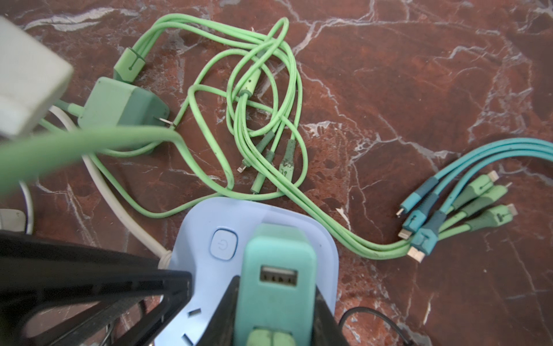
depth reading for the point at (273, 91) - 152 mm.
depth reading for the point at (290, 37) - 170 mm.
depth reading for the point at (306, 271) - 65 mm.
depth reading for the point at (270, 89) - 163 mm.
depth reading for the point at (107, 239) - 150 mm.
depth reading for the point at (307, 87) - 162 mm.
